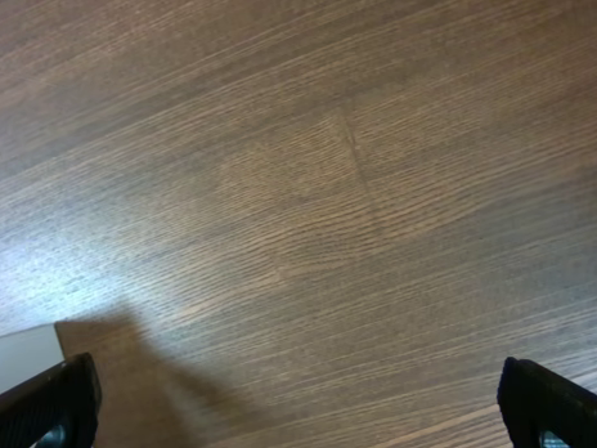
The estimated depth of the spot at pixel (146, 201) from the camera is 30.7 cm.
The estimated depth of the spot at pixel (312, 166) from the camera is 29.0 cm.
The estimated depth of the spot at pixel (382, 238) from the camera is 28.0 cm.
